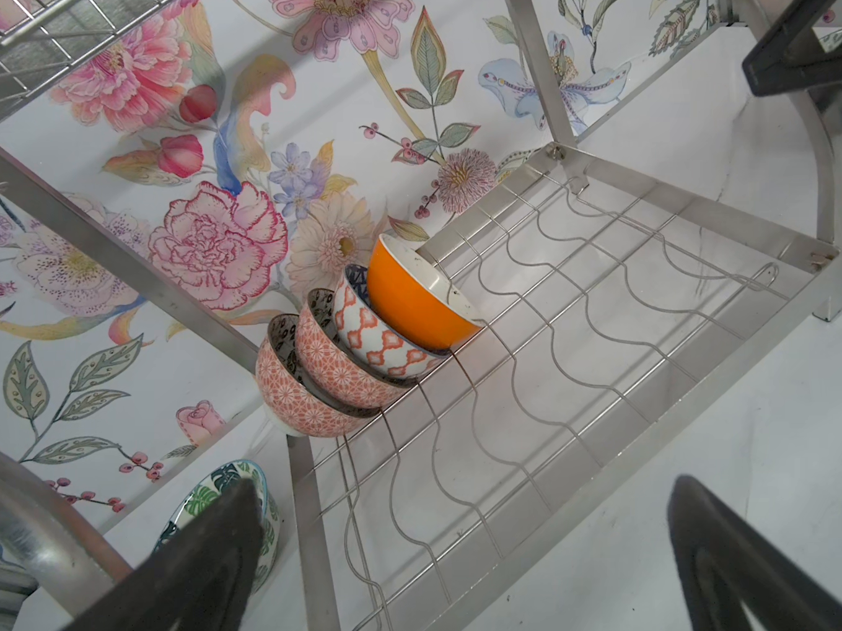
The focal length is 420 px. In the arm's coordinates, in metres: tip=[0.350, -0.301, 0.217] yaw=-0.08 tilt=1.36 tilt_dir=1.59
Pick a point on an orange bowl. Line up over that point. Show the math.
Orange bowl: pixel (417, 296)
Where the gripper would land: below the picture
Gap right in the picture ≈ -0.081 m
Gap up in the picture ≈ 0.181 m
Picture right, in the arm's axes = (cos(yaw), sin(yaw)) = (cos(-0.08), sin(-0.08)) = (0.997, -0.080)
Picture up, in the arm's axes = (-sin(yaw), cos(yaw)) = (0.080, 0.997)
Move = gap right * picture right + gap up * picture up = -0.081 * (0.997, -0.080) + 0.181 * (0.080, 0.997) = (-0.066, 0.187) m
Target = tip + move = (0.350, -0.301) + (-0.066, 0.187) = (0.284, -0.114) m
Distance to move = sqrt((-0.066)^2 + 0.187^2) = 0.198 m
Lined up already (within 0.02 m)? 0.198 >= 0.02, so no
